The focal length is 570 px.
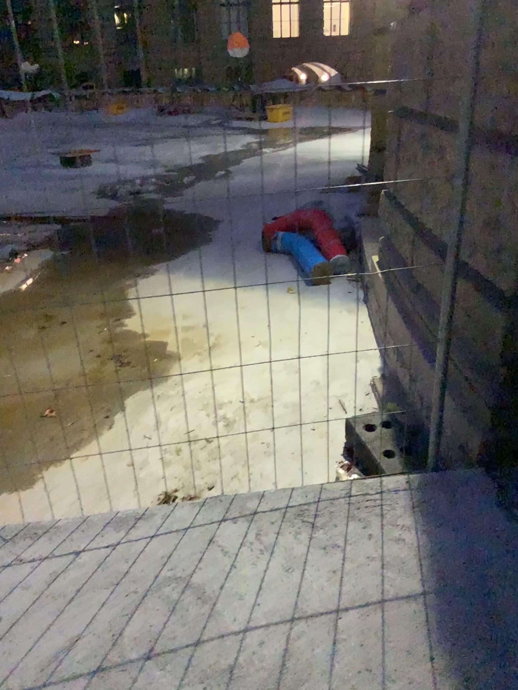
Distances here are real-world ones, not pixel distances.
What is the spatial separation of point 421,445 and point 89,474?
152 centimetres

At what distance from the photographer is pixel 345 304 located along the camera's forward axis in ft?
14.5

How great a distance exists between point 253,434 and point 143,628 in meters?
1.23

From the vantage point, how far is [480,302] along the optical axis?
7.36 feet

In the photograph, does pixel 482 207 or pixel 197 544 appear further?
pixel 482 207

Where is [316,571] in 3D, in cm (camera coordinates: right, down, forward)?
(18, 72, 176)

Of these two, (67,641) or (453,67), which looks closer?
(67,641)

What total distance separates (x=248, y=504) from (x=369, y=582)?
53 centimetres

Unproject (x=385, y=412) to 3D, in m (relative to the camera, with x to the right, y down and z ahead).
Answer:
(0.59, 0.35, 2.66)

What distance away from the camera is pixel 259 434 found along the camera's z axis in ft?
9.16

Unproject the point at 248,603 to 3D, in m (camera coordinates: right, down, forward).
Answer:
(-0.03, 0.78, 1.67)

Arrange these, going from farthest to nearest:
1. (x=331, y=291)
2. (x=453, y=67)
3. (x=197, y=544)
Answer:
(x=331, y=291), (x=453, y=67), (x=197, y=544)

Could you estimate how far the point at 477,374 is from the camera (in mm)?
2262

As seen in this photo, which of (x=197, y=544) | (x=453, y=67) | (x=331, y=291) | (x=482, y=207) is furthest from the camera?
(x=331, y=291)

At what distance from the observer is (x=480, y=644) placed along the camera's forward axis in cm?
151

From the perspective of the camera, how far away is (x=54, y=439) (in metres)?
3.01

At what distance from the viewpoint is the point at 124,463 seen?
103 inches

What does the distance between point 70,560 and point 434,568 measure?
45.6 inches

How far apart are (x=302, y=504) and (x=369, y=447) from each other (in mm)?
510

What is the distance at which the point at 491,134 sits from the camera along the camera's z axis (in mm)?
2064

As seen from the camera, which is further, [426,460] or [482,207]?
[426,460]

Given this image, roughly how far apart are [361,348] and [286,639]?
244cm

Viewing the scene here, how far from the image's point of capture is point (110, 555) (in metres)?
1.88
